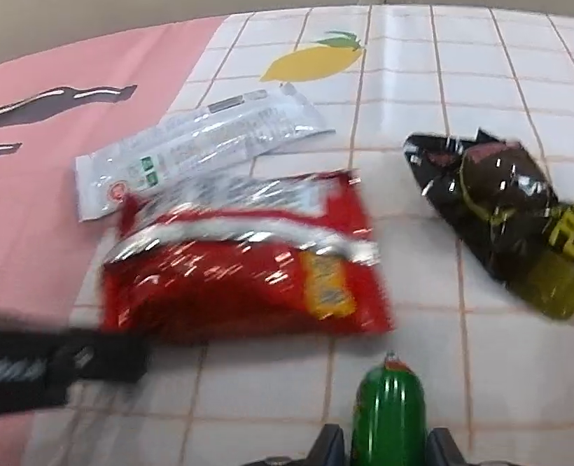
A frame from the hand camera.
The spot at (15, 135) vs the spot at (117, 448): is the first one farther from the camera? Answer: yes
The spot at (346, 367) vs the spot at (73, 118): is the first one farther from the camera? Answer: no
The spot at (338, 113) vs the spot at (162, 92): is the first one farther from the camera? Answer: no
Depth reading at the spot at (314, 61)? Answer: Somewhere near 34.4 cm.
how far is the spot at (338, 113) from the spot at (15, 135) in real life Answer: They're about 23.9 cm apart.
